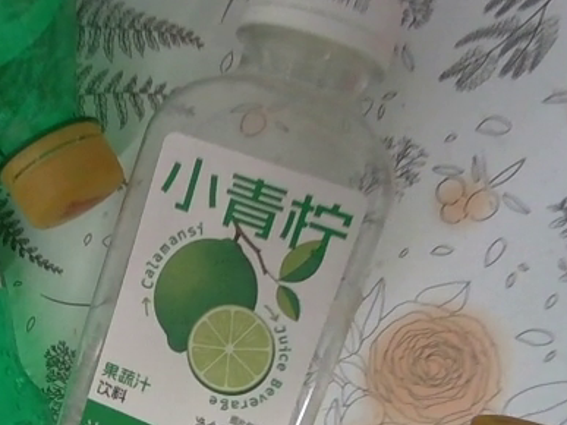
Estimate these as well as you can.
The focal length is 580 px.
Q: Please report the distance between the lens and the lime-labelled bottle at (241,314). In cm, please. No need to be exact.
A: 14 centimeters
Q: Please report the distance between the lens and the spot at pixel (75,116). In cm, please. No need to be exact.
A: 15 centimeters
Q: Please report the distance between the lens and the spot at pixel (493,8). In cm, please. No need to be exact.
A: 17 centimeters
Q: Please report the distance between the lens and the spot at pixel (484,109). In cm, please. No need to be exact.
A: 18 centimeters
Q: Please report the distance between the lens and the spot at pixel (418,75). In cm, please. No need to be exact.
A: 18 centimeters
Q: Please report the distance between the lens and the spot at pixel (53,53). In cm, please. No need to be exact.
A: 15 centimeters
